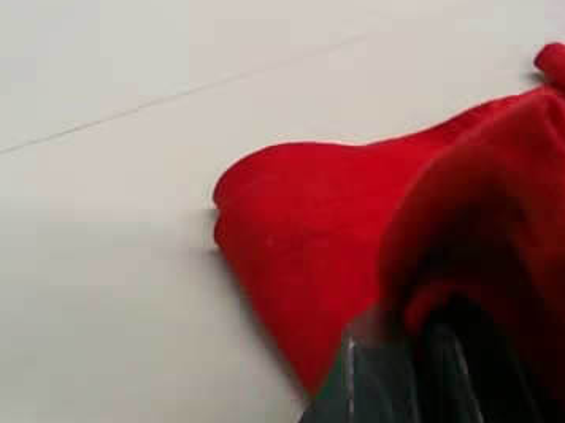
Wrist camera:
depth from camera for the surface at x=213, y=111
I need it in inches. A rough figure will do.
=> Approximately 7in
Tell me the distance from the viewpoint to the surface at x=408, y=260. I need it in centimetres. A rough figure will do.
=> Approximately 8cm
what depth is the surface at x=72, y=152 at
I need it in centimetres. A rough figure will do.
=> Approximately 17cm
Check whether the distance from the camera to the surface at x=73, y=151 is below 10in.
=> Yes
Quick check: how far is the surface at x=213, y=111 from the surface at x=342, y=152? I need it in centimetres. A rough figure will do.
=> Approximately 4cm
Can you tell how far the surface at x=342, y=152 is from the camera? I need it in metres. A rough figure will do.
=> Approximately 0.16m
